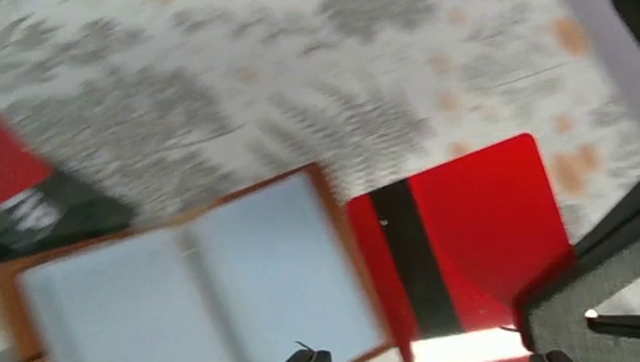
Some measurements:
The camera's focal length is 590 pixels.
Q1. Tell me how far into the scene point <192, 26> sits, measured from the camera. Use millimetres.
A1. Roughly 357 millimetres.

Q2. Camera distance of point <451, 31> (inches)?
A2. It's 18.5 inches away.

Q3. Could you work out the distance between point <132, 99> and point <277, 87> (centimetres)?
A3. About 8.5 centimetres apart.

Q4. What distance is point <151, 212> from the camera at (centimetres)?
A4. Roughly 30.2 centimetres.

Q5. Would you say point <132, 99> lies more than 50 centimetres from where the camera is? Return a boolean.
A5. false

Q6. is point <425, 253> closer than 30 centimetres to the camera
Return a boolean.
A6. true

